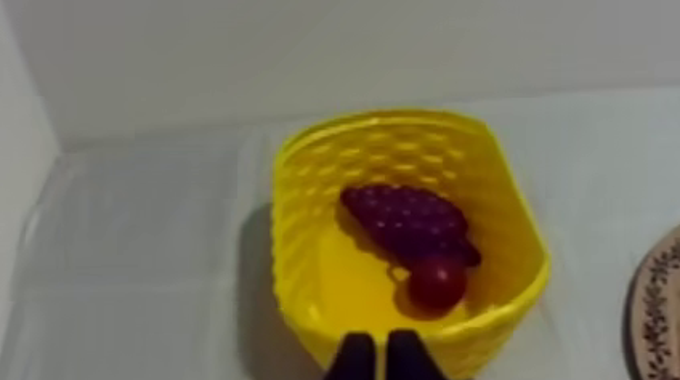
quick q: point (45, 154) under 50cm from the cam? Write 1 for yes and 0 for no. 0
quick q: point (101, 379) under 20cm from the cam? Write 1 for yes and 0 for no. 0
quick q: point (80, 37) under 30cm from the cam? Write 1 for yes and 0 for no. 0
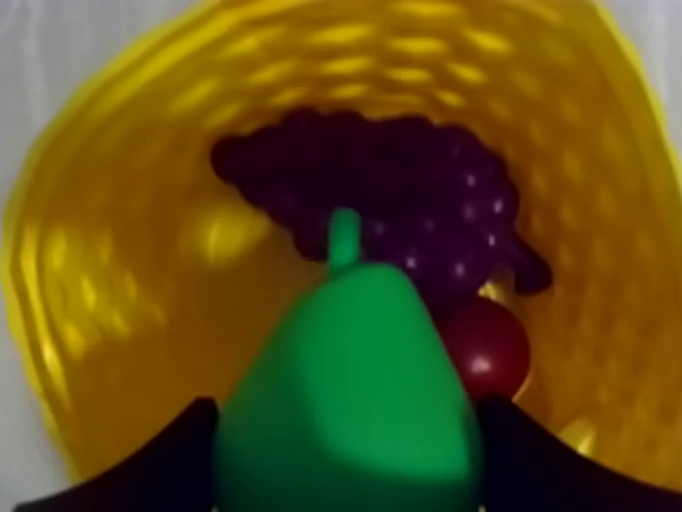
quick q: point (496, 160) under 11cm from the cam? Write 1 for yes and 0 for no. 0
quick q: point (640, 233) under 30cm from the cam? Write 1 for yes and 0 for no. 1
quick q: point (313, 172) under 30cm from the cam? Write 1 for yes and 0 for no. 1
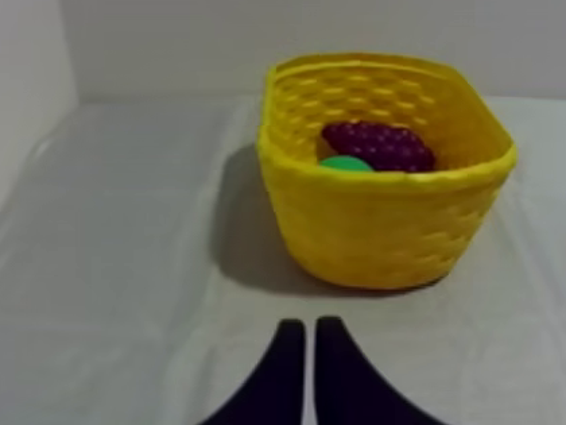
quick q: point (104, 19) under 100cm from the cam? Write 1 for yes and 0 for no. 1
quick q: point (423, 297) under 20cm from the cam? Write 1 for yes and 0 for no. 0
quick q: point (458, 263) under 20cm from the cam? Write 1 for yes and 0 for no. 0
